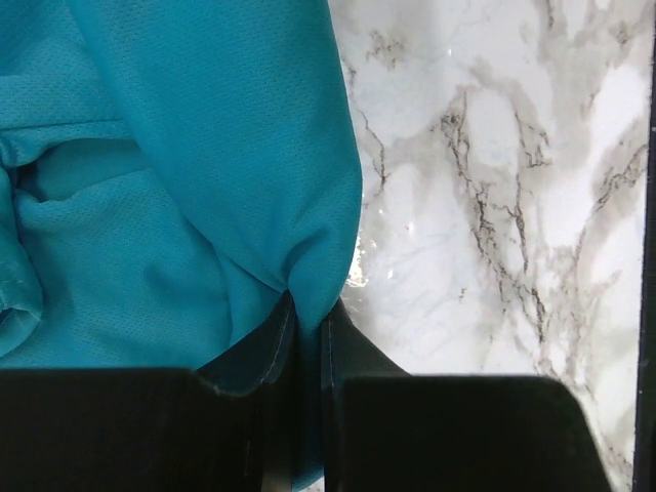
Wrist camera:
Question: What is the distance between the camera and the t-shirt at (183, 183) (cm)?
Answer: 12.1 centimeters

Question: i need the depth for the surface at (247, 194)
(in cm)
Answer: 11.7 centimeters

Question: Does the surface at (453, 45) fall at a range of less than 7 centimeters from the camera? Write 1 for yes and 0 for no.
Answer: 0

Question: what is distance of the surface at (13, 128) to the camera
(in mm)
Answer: 120 millimeters

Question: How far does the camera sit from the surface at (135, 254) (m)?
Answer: 0.139 meters

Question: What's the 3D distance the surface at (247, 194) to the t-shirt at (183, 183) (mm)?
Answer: 21 millimeters

